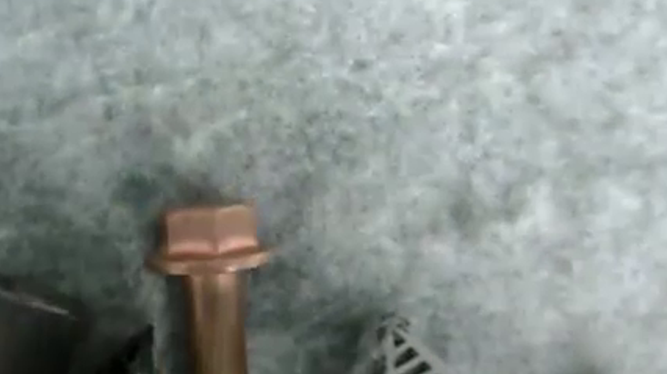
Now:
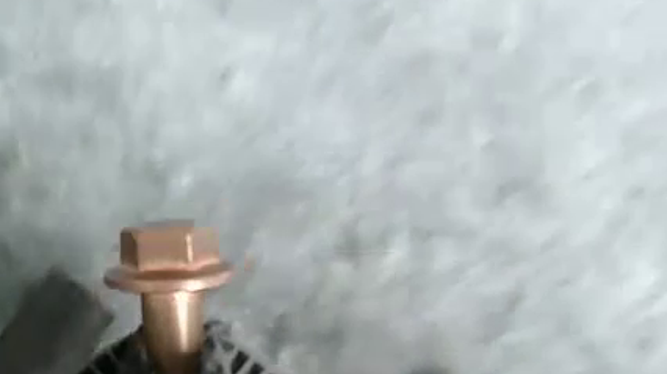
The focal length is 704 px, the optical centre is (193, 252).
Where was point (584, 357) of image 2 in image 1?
out of view
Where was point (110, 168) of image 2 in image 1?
[85, 126]
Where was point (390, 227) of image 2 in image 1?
[533, 164]
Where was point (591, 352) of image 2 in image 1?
out of view
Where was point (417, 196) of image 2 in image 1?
[582, 106]
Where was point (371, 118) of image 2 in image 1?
out of view
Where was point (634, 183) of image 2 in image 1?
out of view
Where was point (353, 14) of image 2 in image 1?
out of view
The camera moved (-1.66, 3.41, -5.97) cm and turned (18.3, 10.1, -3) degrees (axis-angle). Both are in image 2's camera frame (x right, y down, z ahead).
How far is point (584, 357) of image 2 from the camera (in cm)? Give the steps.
In image 1: out of view, so can't triangulate
Depth by eye ≈ 19.7 cm
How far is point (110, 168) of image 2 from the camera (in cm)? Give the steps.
In image 1: (85, 126)
Lens distortion: small
Without the rotation = (85, 126) rotated by (-18.3, -10.1, 3) degrees = (-46, 344)
Shift in y = 344 − 168 = 176 px
Pixels from centre = 344 − 252 = 92 px
Depth = (focal length × move down − pixels from centre × move ahead) / shift = (704 × 3.41 − 92 × (-5.97)) / 176 = (2400.64 − (-549.24)) / 176 = 2949.88 / 176 = 16.8 cm
